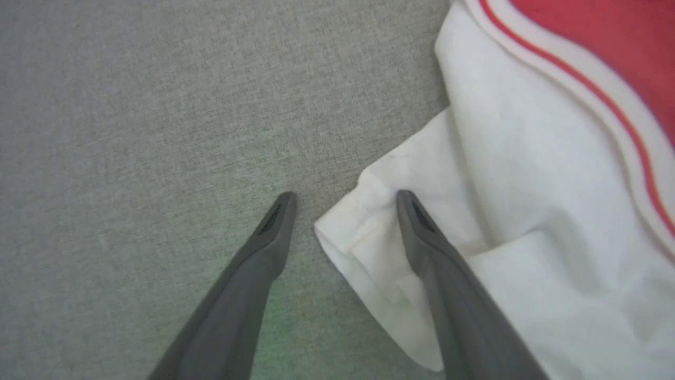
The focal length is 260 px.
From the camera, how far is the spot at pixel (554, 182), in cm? 7.7 centimetres
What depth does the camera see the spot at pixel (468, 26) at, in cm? 8.8 centimetres
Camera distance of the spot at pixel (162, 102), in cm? 10.8 centimetres
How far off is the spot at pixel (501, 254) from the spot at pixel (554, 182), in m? 0.027 metres
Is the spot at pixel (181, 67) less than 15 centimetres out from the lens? yes
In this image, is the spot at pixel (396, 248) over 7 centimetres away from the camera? yes
